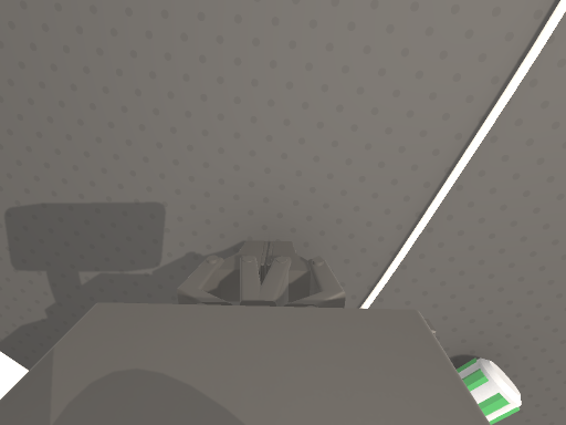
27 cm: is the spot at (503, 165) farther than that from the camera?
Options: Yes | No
No
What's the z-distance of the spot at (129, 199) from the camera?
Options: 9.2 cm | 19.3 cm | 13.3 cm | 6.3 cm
13.3 cm
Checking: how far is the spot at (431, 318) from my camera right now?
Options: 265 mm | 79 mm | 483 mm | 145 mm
145 mm
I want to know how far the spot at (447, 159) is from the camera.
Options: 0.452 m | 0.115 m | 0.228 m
0.115 m
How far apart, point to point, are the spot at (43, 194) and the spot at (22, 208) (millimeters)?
17 mm
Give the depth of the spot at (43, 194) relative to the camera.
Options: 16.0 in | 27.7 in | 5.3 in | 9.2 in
5.3 in
